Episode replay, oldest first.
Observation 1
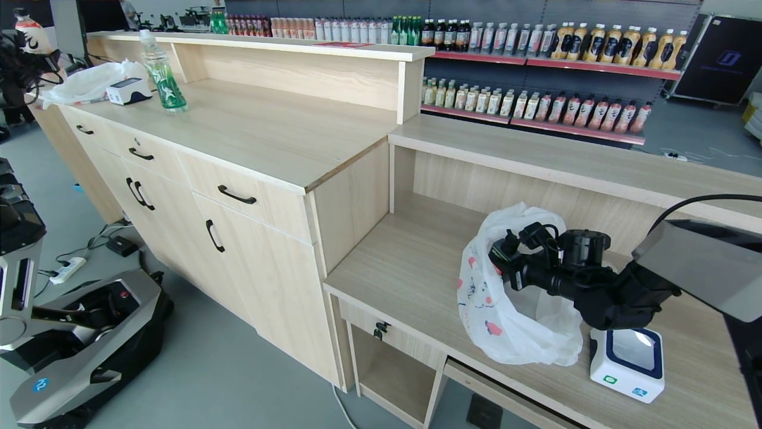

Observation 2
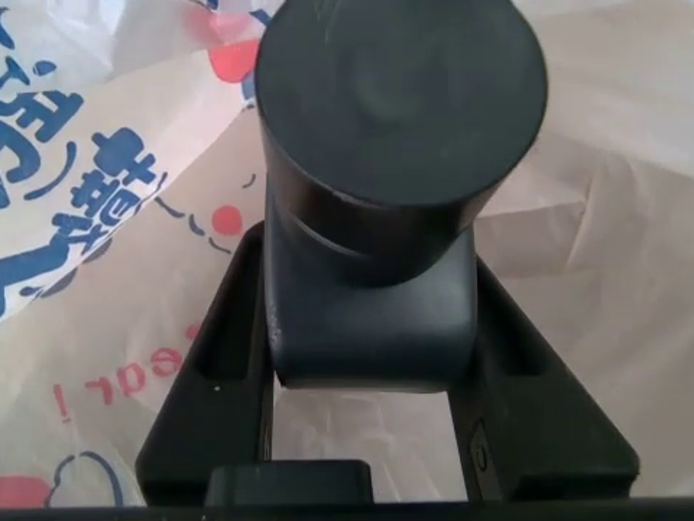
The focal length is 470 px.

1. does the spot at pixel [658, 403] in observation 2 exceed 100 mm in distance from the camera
Yes
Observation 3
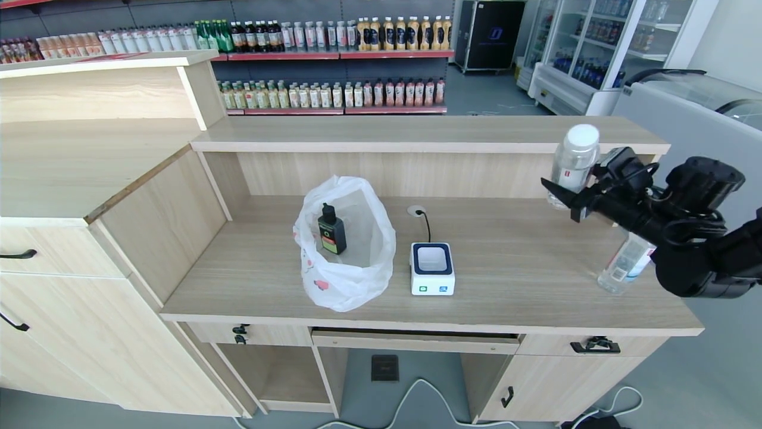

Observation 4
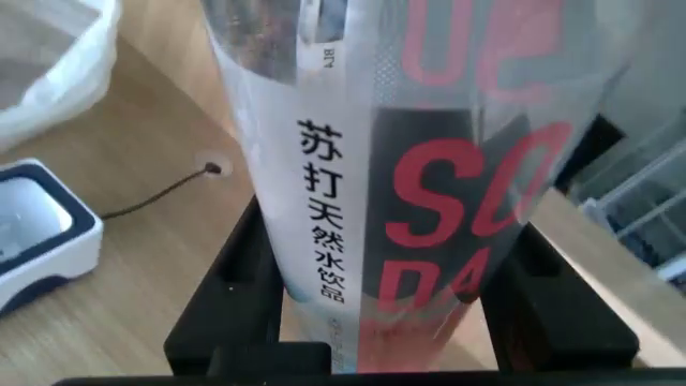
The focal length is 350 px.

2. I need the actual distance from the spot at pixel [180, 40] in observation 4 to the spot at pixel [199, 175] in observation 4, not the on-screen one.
About 232 mm
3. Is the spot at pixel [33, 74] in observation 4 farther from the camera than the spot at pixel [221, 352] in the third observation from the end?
Yes
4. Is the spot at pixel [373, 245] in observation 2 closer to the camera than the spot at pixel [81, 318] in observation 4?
Yes
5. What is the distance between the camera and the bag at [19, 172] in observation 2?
About 108 mm
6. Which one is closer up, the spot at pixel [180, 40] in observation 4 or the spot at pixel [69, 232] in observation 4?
The spot at pixel [69, 232] in observation 4
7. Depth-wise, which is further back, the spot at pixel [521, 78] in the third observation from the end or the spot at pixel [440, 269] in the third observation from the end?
The spot at pixel [440, 269] in the third observation from the end
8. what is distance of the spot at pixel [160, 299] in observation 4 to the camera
About 354 mm
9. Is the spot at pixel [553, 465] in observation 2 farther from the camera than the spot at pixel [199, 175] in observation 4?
No
